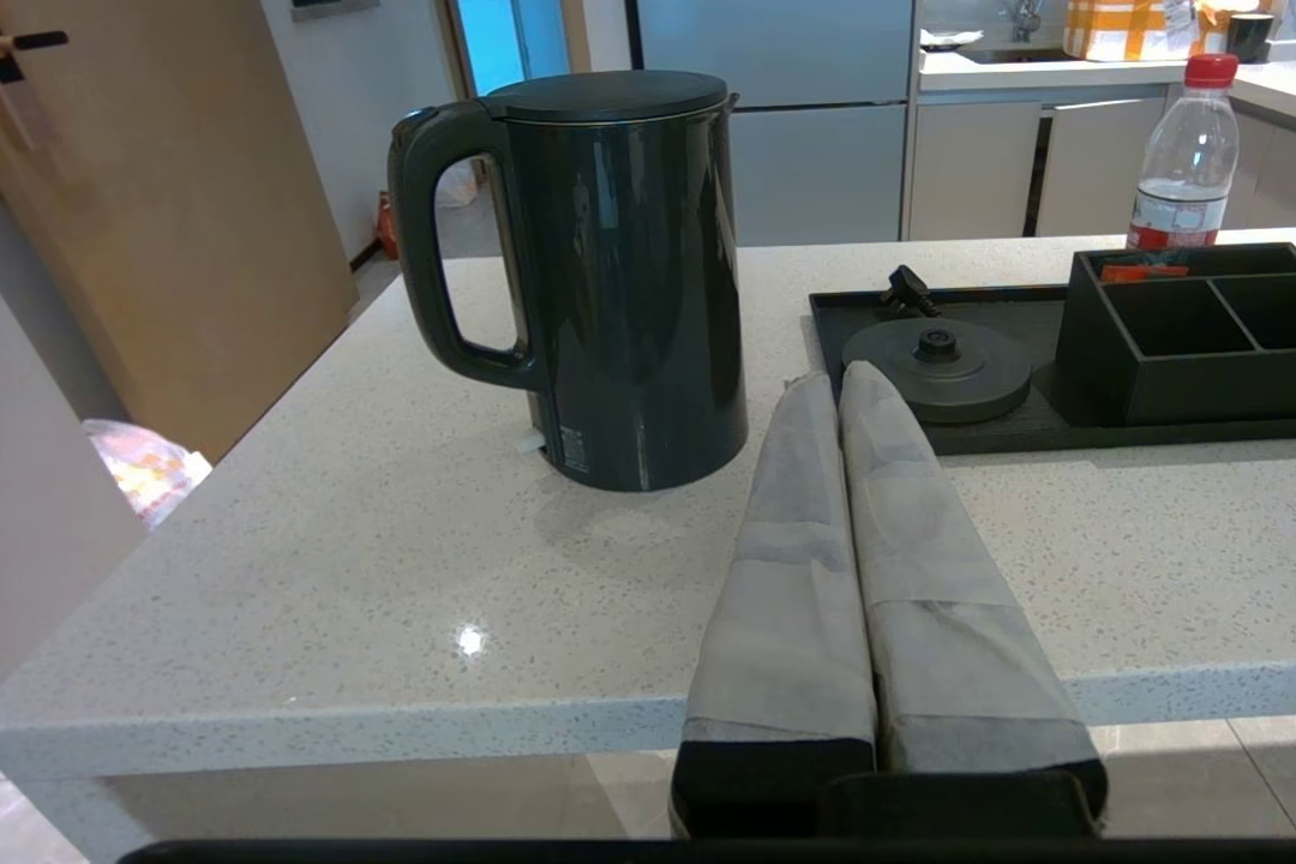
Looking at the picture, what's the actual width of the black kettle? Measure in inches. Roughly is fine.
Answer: 7 inches
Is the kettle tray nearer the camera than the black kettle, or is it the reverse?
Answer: The black kettle
